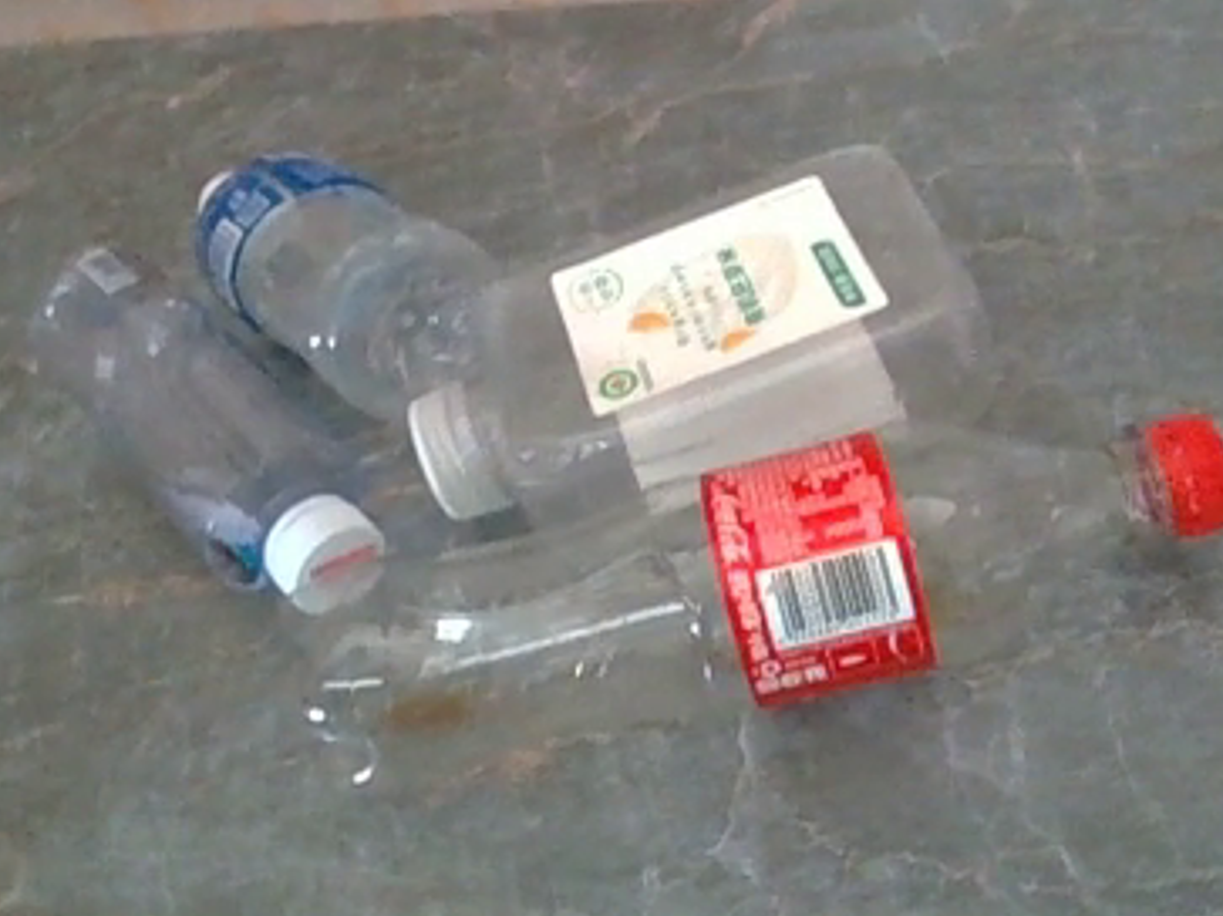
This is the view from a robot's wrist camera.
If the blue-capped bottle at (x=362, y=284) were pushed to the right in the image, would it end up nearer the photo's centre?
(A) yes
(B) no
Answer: (A) yes
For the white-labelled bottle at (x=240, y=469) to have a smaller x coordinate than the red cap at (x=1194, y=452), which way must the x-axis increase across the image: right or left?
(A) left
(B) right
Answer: (B) right
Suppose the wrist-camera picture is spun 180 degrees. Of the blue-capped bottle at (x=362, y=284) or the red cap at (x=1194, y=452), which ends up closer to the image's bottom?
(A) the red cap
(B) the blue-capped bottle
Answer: (B) the blue-capped bottle
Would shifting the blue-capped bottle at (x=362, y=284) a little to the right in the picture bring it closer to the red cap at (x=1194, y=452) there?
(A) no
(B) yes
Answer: (B) yes
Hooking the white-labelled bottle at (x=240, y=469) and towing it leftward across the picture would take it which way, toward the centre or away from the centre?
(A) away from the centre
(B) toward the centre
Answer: (A) away from the centre
